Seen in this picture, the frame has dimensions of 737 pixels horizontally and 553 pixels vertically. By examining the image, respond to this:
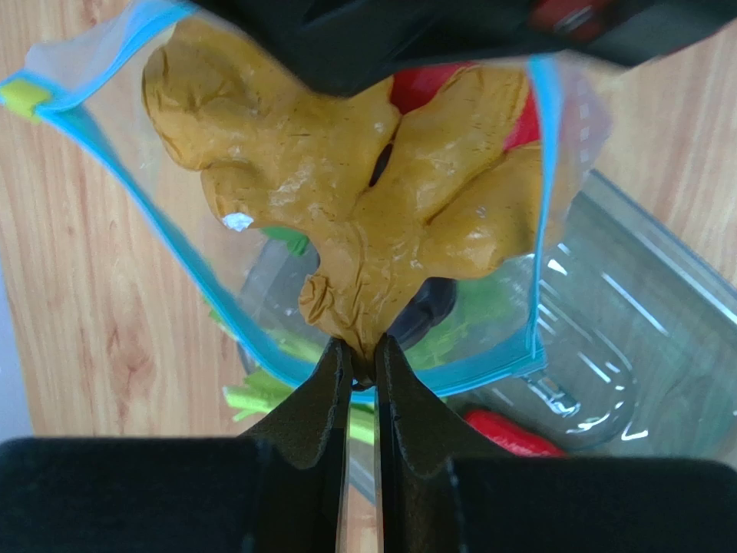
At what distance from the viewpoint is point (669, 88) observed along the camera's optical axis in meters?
0.292

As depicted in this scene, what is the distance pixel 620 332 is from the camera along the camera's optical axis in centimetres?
34.2

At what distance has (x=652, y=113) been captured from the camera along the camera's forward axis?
0.298m

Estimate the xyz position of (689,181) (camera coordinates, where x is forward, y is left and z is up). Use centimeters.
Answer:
(30.3, -19.6, 5.8)

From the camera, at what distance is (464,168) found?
122 millimetres

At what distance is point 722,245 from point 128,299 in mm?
476

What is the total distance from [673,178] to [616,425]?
17.9 cm

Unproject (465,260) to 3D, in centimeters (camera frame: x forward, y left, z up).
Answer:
(12.3, -2.4, 0.4)

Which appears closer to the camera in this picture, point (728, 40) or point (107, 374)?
point (728, 40)

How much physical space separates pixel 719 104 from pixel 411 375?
0.957ft

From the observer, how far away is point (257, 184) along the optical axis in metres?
0.127

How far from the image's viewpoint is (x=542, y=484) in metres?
0.032

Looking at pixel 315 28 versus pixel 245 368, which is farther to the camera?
pixel 245 368

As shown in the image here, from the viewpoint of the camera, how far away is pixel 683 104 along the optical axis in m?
0.292

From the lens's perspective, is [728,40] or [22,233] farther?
[22,233]

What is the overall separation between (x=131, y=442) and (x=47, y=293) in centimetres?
55.6

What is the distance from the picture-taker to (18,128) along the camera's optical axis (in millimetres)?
444
